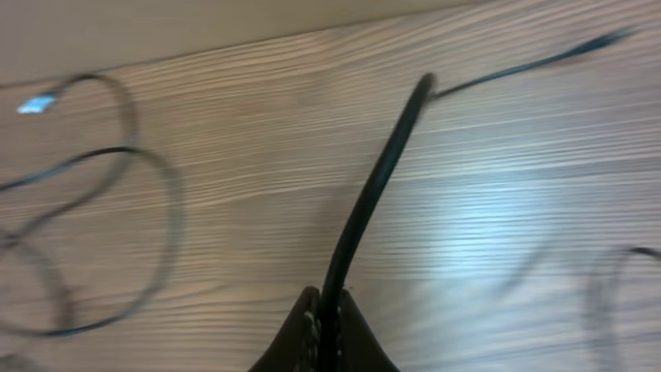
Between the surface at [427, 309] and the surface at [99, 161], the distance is 16.0 inches.
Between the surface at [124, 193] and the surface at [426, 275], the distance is 13.6 inches.
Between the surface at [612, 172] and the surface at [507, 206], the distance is 3.4 inches.
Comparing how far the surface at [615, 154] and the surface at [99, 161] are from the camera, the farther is the surface at [99, 161].
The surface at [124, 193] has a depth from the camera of 15.3 inches.
